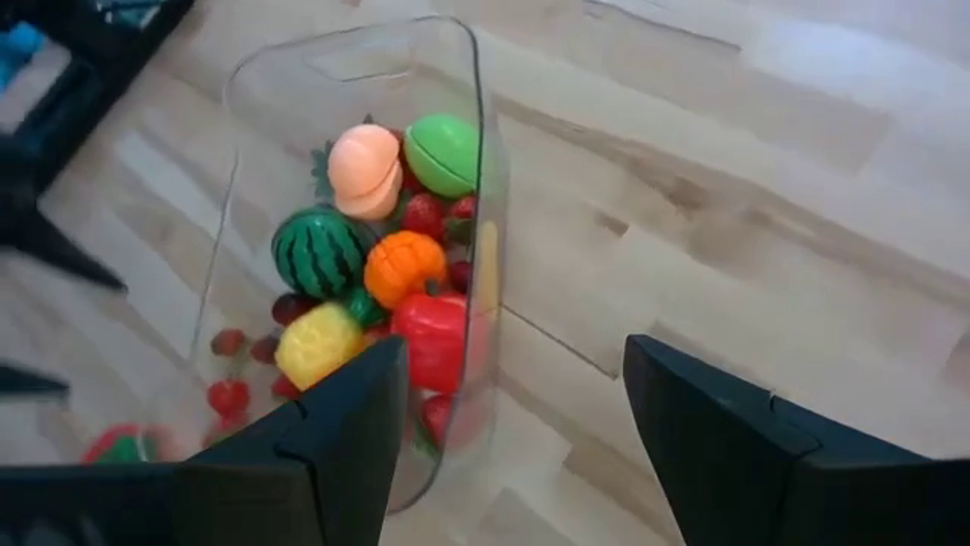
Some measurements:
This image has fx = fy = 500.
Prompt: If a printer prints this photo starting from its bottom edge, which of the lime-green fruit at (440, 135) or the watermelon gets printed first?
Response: the watermelon

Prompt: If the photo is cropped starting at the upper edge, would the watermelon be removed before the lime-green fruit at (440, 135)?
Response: no

